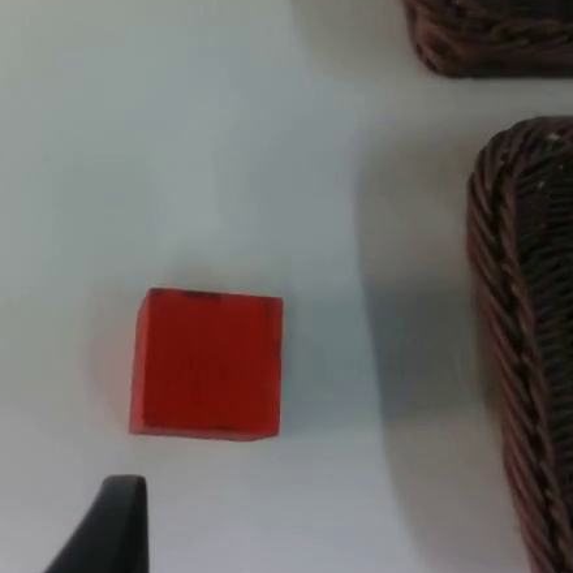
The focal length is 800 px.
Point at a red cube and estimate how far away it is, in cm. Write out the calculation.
Position in the image: (209, 348)
Edges: (203, 436), (213, 293)
Apparent size = sqrt((213 - 203)^2 + (436 - 293)^2) = 143 px
True size ≈ 5.0 cm
Depth = focal length * true size / apparent size = 800 * 5.0 / 143 = 28.0 cm
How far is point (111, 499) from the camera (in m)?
0.107
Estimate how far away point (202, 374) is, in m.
0.275
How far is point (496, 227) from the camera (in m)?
0.287
